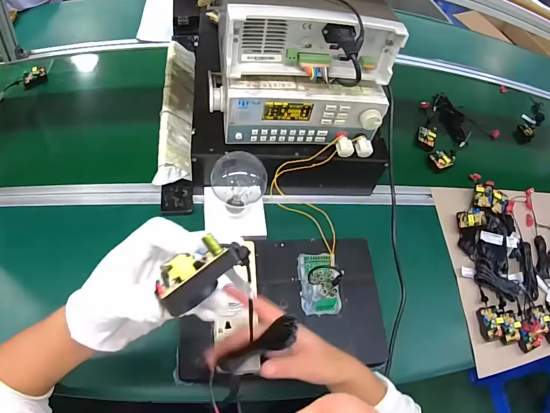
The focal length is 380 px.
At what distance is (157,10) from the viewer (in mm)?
847

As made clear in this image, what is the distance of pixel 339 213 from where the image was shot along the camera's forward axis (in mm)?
591

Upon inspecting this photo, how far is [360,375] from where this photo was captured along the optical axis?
377mm

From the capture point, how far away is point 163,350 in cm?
43.4

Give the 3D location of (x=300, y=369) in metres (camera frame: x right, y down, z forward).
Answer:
(0.026, 0.155, 0.334)

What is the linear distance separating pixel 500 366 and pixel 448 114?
589mm

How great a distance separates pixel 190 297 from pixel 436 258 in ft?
1.63

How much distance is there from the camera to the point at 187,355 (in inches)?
17.26

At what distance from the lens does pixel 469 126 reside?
822mm

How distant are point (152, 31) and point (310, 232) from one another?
24.90 inches

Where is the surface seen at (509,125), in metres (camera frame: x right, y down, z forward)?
(0.655, -0.229, 0.879)

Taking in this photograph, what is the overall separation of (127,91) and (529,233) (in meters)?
0.97

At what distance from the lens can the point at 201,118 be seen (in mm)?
518

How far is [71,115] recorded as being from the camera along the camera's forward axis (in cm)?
71.6

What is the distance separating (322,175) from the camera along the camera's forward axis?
2.024 feet

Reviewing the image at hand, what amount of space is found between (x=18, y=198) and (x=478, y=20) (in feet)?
6.67

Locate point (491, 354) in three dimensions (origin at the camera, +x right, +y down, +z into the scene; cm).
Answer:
(36.8, 24.2, 51.6)
